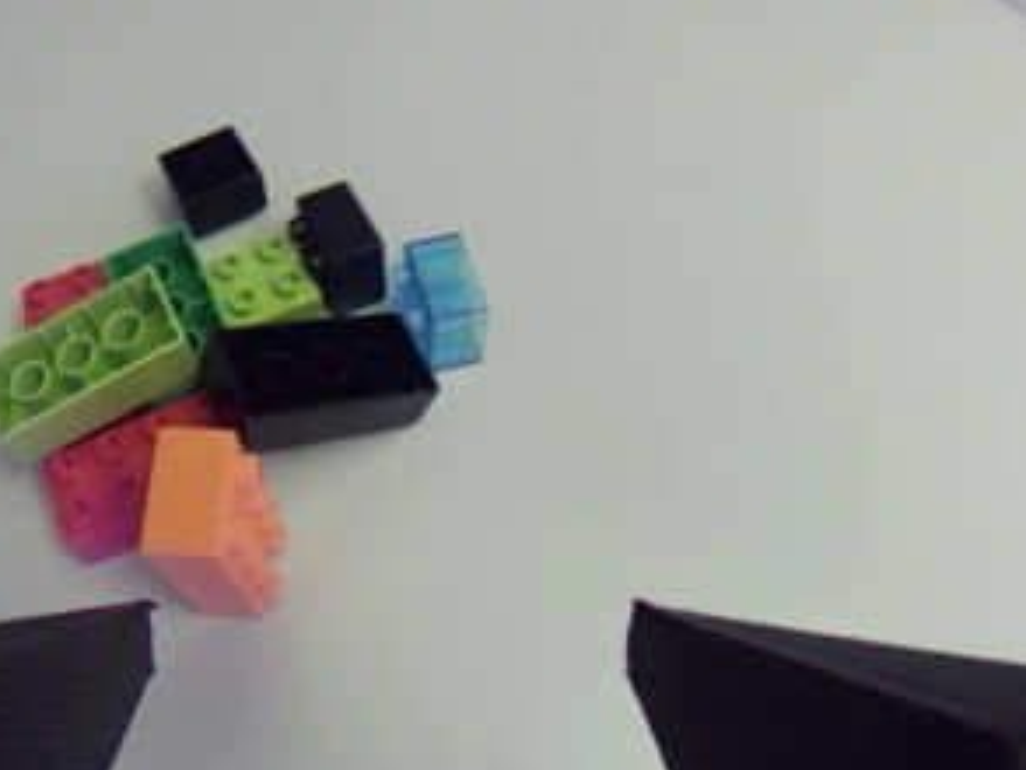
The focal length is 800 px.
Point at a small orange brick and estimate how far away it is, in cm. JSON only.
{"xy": [215, 516], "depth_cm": 17.6}
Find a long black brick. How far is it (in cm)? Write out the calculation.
Position in the image: (330, 383)
Edges: (211, 397), (426, 362)
Apparent span = sqrt((426 - 211)**2 + (397 - 362)**2) = 218 px
Real span ~ 6.2 cm
Depth = focal length * real span / apparent span = 800 * 6.2 / 218 = 22.8 cm
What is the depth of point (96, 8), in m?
0.368
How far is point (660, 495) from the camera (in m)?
0.242
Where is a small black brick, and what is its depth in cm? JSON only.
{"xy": [215, 173], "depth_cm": 27.5}
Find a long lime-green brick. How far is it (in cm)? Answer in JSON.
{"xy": [89, 365], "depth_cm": 21.9}
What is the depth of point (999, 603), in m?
0.220
